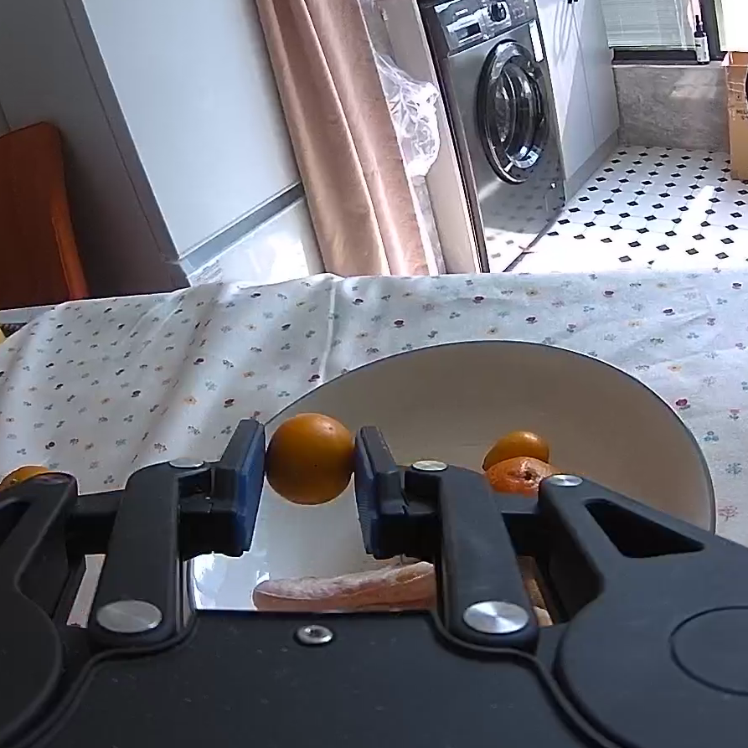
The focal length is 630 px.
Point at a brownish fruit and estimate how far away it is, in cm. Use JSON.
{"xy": [312, 450], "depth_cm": 12.6}
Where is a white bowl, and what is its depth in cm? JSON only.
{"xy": [437, 400], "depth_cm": 29.8}
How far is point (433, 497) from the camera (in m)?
0.095
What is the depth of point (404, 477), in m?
0.101
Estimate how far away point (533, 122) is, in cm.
184.2
